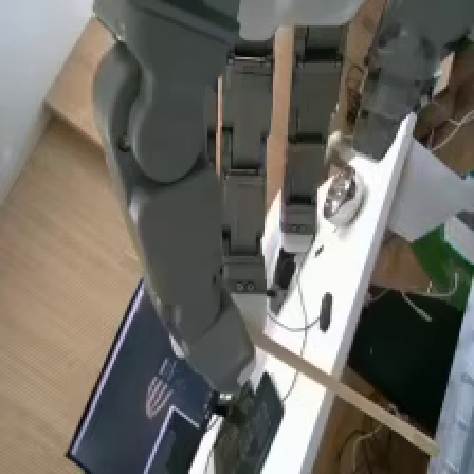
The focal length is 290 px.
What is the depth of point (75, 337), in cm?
238.9
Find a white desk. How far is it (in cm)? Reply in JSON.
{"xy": [356, 254], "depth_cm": 58.6}
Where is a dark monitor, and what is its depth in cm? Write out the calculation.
Location: (138, 381)
Edges: (100, 373), (207, 418)
Apparent size = √((207 - 100)² + (418 - 373)²) = 116 px
True size ≈ 32.3 cm
Distance = focal length × true size / apparent size = 290 × 32.3 / 116 = 80.8 cm
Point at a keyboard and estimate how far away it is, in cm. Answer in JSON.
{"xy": [248, 428], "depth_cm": 70.1}
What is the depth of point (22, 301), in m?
2.344
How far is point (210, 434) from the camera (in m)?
1.001
